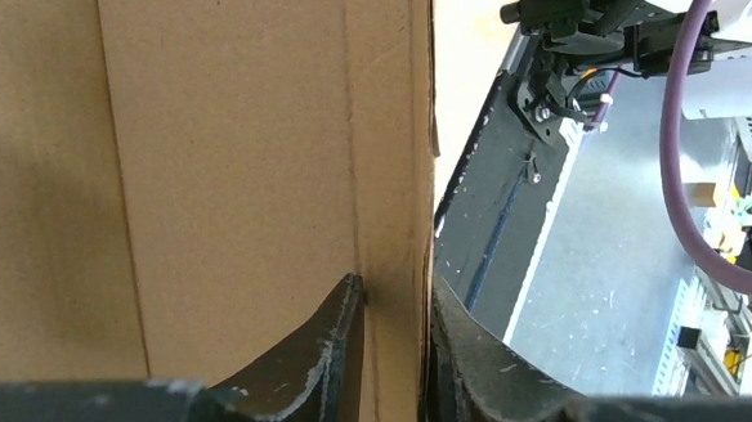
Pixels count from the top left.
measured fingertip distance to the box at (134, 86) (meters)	0.096
